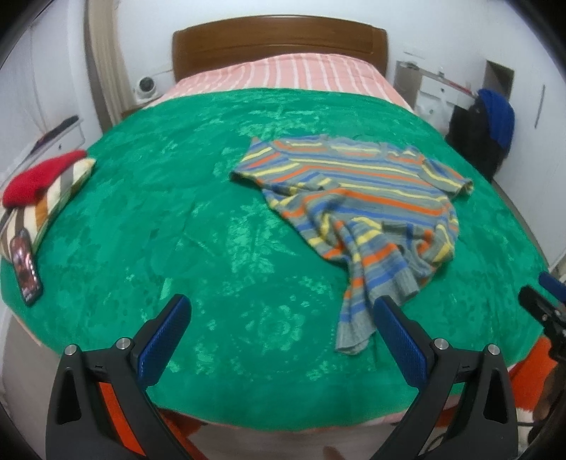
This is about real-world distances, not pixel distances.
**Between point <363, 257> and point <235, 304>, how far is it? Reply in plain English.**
The actual distance between point <235, 304> and point <363, 257> is close to 0.143 metres.

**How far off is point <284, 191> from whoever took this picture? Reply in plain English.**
Along the camera's viewing axis, point <284, 191> is 0.327 metres out.

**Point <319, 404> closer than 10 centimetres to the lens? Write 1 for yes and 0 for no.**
0

